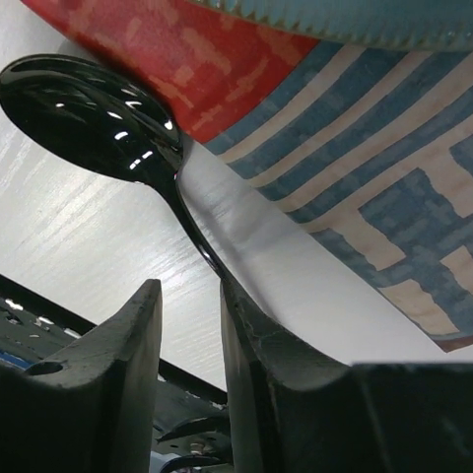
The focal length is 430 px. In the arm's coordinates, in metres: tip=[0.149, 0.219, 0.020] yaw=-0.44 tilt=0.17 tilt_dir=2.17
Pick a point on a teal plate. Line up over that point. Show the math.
Teal plate: pixel (438, 25)
Spot straight below the gripper: (195, 254)
Error right in the image ≈ 0.044 m
Error up in the image ≈ 0.094 m
Image right, in the arm's axes = (cos(yaw), sin(yaw)) = (cos(-0.44), sin(-0.44)) = (0.905, -0.426)
Image up, in the arm's axes = (-sin(yaw), cos(yaw)) = (0.426, 0.905)
Move = error right × image right + error up × image up = 0.044 × (0.905, -0.426) + 0.094 × (0.426, 0.905) = (0.080, 0.066) m
Target = tip + move = (0.149, 0.219) + (0.080, 0.066) = (0.229, 0.285) m
Length of the move = √(0.080² + 0.066²) = 0.104 m
Lined up before moving (within 0.02 m)? 0.104 ≥ 0.02, so no
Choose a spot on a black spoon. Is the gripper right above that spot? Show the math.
Black spoon: pixel (78, 107)
Spot straight below the gripper: (195, 254)
Error right in the image ≈ -0.026 m
Error up in the image ≈ 0.069 m
Image right, in the arm's axes = (cos(yaw), sin(yaw)) = (cos(-0.44), sin(-0.44)) = (0.905, -0.426)
Image up, in the arm's axes = (-sin(yaw), cos(yaw)) = (0.426, 0.905)
Move = error right × image right + error up × image up = -0.026 × (0.905, -0.426) + 0.069 × (0.426, 0.905) = (0.006, 0.074) m
Target = tip + move = (0.149, 0.219) + (0.006, 0.074) = (0.155, 0.293) m
Length of the move = √(0.006² + 0.074²) = 0.074 m
Lined up (within 0.02 m)? 0.074 ≥ 0.02, so no
